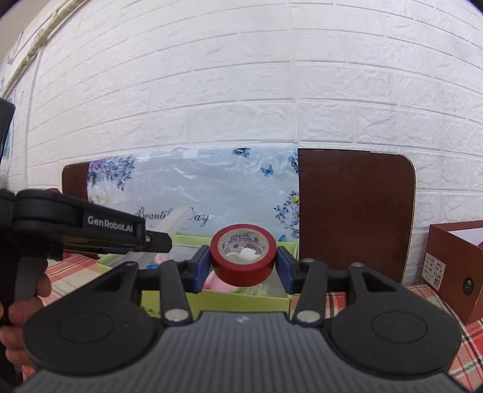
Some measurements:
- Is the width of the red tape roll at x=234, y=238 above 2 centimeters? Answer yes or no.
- Yes.
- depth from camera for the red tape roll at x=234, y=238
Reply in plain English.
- Measured from the camera, the red tape roll at x=234, y=238 is 14.7 centimeters away.
